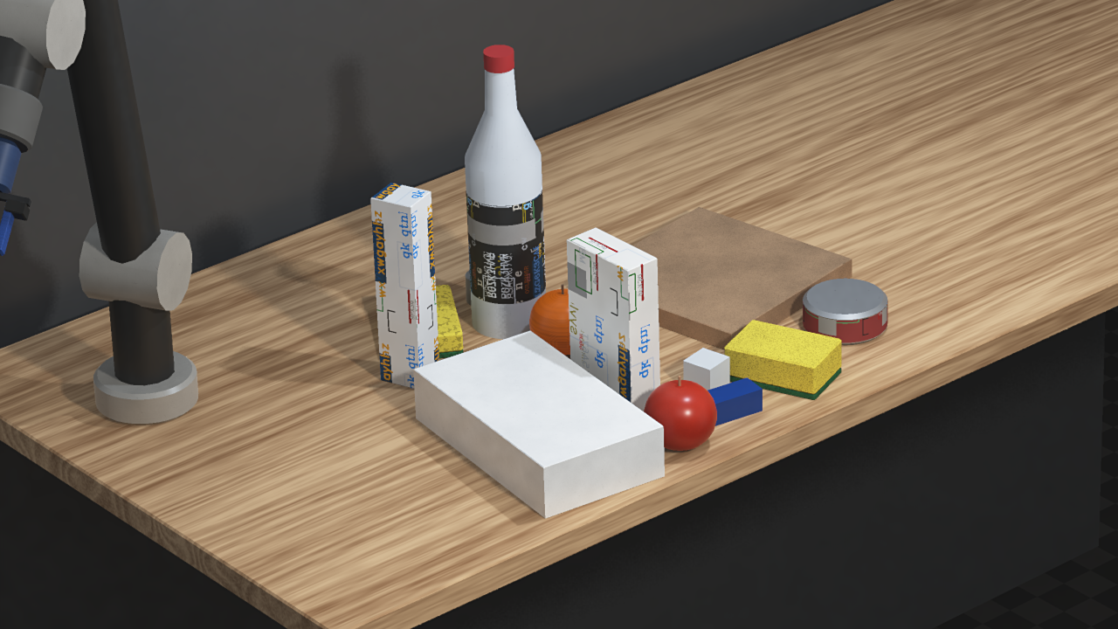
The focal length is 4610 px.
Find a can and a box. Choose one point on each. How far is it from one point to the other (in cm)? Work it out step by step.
Can: pixel (845, 310), depth ≈ 458.6 cm
Box: pixel (404, 281), depth ≈ 448.9 cm
Offset across the image ≈ 43.7 cm
Depth offset = 458.6 − 448.9 = 9.7 cm
Distance = √(offset across the image² + depth offset²) = √(43.7² + 9.7²) = 44.8 cm
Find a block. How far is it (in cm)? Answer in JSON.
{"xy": [736, 400], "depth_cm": 446.0}
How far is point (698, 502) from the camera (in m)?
5.468
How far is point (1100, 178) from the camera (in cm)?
490.4
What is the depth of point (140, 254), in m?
4.424
